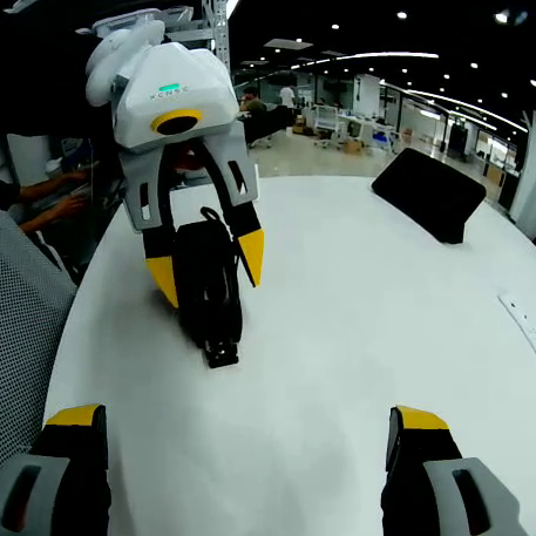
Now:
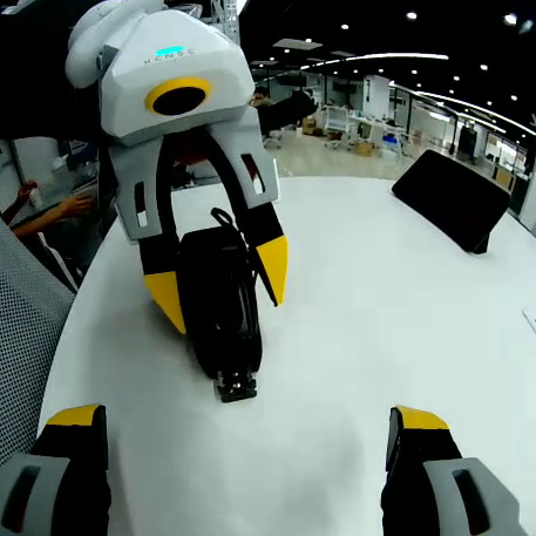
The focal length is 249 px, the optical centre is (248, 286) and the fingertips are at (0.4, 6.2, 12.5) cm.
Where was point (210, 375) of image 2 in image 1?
[199, 345]
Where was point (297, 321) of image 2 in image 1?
[276, 306]
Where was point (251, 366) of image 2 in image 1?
[233, 338]
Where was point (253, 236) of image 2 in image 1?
[236, 228]
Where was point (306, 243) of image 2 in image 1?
[287, 236]
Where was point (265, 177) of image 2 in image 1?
[247, 180]
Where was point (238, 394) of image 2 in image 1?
[223, 360]
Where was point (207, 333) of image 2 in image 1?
[195, 304]
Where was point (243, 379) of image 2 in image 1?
[226, 346]
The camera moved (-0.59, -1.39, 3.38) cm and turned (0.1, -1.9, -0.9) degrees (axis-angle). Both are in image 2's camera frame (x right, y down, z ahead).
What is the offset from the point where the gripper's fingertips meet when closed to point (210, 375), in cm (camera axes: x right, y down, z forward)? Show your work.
In image 1: (199, 345)
Lens distortion: too large to triangulate
Depth by eye: about 16.2 cm
Right of the camera: about -2.6 cm
Down from the camera: about 6.1 cm
Offset = (right, down, depth) - fingertips = (-2.6, 6.1, 16.2) - (0.4, 6.2, 12.5) = (-3.0, -0.1, 3.7) cm
If I closed now, would that point be between the fingertips? no
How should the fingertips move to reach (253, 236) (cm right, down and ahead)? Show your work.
In image 1: (236, 228)
Lens distortion: small
Without the rotation = (236, 228) rotated by (-0.1, 1.9, 0.9) degrees = (245, 228)
Disparity in x = 245 - 253 = -8 px, too small to triangulate
Depth by eye: about 15.1 cm
Right of the camera = (x - centre x) * depth / focal length = (253 - 248) * 15.1 / 249 = 0.3 cm
Down from the camera = (y - centre y) * depth / focal length = (236 - 286) * 15.1 / 249 = -3.0 cm
Offset = (right, down, depth) - fingertips = (0.3, -3.0, 15.1) - (0.4, 6.2, 12.5) = (-0.1, -9.2, 2.6) cm
If I closed now, would that point be between the fingertips? no
